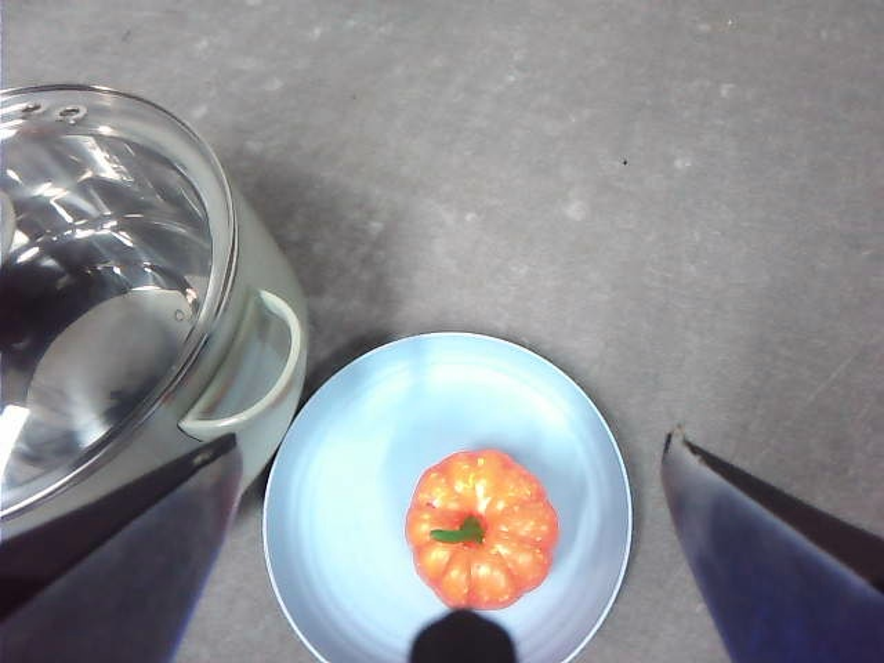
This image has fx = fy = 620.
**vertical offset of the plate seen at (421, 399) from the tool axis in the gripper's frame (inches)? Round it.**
Shift 4in down.

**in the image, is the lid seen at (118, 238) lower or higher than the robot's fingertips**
In the image, the lid seen at (118, 238) appears higher than the robot's fingertips.

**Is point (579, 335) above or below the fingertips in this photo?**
In the photo, point (579, 335) is above the fingertips.

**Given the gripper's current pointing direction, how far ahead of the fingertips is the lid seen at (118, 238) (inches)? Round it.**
Around 10in forward.

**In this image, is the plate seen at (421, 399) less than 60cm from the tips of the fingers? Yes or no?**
yes

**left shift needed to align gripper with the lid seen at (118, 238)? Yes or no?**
yes

